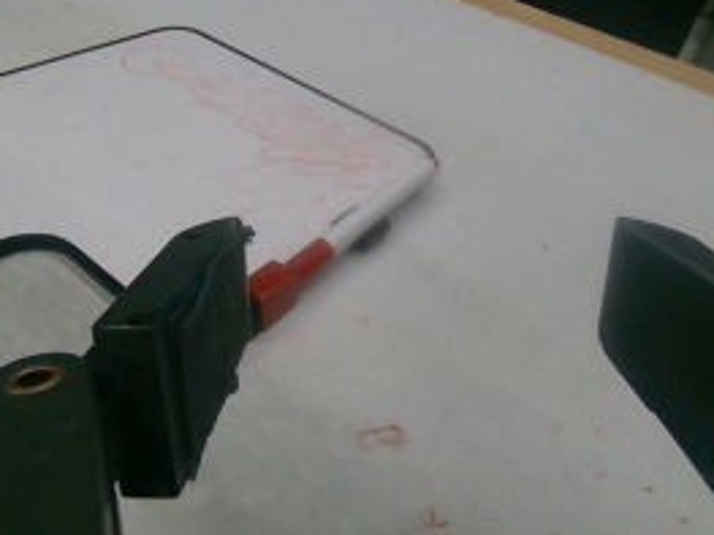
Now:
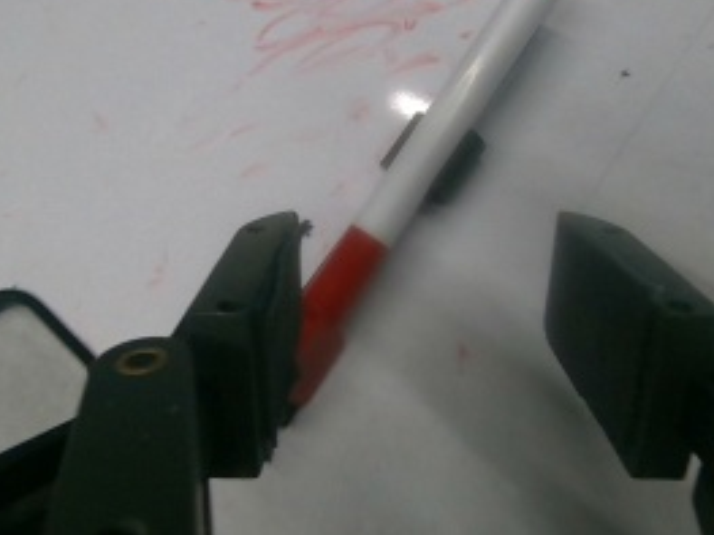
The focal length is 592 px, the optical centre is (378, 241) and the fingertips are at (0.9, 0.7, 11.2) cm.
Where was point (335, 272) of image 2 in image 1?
[306, 256]
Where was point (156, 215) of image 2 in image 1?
[176, 218]
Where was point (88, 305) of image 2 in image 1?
[115, 252]
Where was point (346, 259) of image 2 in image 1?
[314, 250]
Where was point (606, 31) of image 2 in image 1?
[454, 200]
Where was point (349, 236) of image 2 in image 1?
[317, 241]
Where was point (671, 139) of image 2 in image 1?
[482, 250]
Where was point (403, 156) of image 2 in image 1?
[344, 220]
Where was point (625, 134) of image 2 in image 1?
[460, 244]
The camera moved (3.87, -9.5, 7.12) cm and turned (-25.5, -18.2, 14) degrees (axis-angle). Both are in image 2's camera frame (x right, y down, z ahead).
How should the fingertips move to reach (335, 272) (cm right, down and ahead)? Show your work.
In image 1: (306, 256)
Lens distortion: small
Corrected for the turn = (306, 256) rotated by (25.5, 18.2, -14) degrees = (470, -30)
Disparity in y = -30 - 272 = -302 px
Pixels from centre = -30 - 241 = -271 px
Depth = (focal length * move down - pixels from centre * move ahead) / disparity = (592 * (-9.5) - (-271) * 7.12) / (-302) = (-5624 - (-1929.52)) / (-302) = -3694.48 / (-302) = 12.2 cm
Right of the camera = (x - centre x) * depth / focal length = (335 - 378) * 12.2 / 592 = -0.9 cm
Down from the camera = (y - centre y) * depth / focal length = (272 - 241) * 12.2 / 592 = 0.6 cm
From the fingertips = (right, down, depth) - fingertips = (-0.9, 0.6, 12.2) - (0.9, 0.7, 11.2) = (-1.8, -0.1, 1.0) cm
If I closed now, would that point be between the fingertips? maybe
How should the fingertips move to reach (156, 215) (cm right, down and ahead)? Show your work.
In image 1: (176, 218)
Lens distortion: small
Corrected for the turn = (176, 218) rotated by (25.5, 18.2, -14) degrees = (329, -28)
Disparity in y = -28 - 215 = -243 px
Pixels from centre = -28 - 241 = -269 px
Depth = (focal length * move down - pixels from centre * move ahead) / disparity = (592 * (-9.5) - (-269) * 7.12) / (-243) = (-5624 - (-1915.28)) / (-243) = -3708.72 / (-243) = 15.3 cm
Right of the camera = (x - centre x) * depth / focal length = (156 - 378) * 15.3 / 592 = -5.7 cm
Down from the camera = (y - centre y) * depth / focal length = (215 - 241) * 15.3 / 592 = -0.7 cm
From the fingertips = (right, down, depth) - fingertips = (-5.7, -0.7, 15.3) - (0.9, 0.7, 11.2) = (-6.6, -1.4, 4.1) cm
If I closed now, would that point be between the fingertips? no
